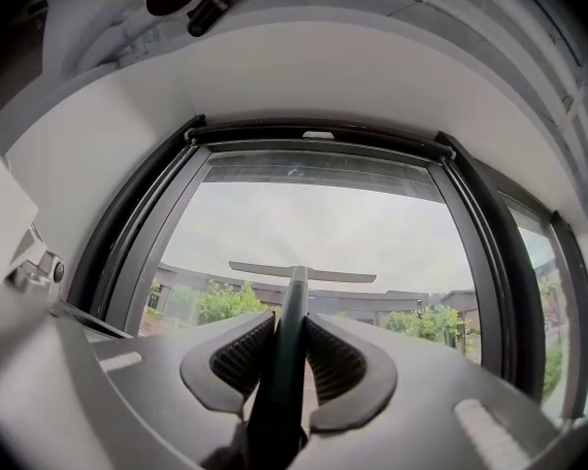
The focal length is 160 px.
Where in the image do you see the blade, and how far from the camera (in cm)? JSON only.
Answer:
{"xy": [303, 273], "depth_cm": 15.9}

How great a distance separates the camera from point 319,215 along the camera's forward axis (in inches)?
14.36

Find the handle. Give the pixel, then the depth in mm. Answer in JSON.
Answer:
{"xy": [286, 337], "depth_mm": 90}

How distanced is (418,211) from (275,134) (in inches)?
16.97

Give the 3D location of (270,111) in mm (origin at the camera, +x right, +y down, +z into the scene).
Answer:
(-77, -409, 436)

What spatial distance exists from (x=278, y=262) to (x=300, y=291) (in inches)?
7.67

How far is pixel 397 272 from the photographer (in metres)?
0.286

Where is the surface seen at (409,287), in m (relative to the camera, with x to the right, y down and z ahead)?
(0.236, 0.107, 0.268)

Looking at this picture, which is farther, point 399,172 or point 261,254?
point 399,172

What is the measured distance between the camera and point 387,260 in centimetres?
30.1

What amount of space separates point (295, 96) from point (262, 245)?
459mm

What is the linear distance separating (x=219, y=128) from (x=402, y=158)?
56.9 cm

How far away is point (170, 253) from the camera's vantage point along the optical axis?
13.24 inches

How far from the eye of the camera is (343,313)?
26.3 centimetres

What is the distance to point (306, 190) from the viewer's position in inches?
15.84

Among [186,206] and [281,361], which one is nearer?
[281,361]

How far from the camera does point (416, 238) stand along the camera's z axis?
31.4 cm

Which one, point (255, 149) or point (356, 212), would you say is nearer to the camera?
point (356, 212)

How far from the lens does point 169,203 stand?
34.4 cm
